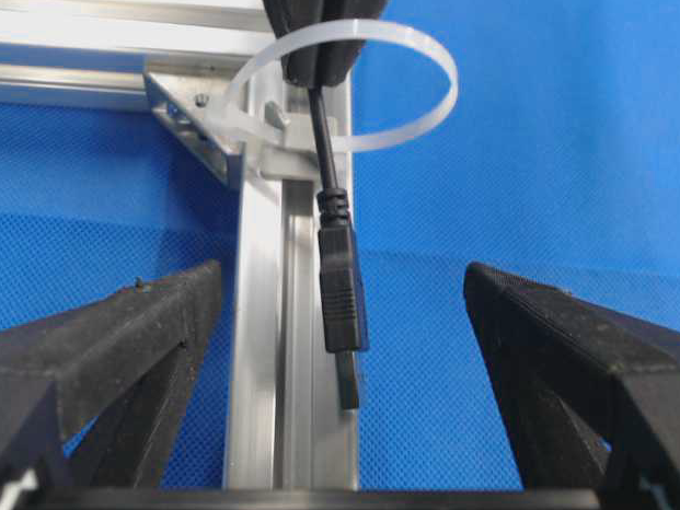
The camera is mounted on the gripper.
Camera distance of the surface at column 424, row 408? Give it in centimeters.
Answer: 18.9
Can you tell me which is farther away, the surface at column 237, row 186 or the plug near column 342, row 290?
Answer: surface at column 237, row 186
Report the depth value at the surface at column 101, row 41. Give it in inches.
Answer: 7.5
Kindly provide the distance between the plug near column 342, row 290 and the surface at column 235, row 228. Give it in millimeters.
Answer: 65
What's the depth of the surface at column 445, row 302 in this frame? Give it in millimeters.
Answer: 204
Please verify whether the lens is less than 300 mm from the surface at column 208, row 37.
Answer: yes
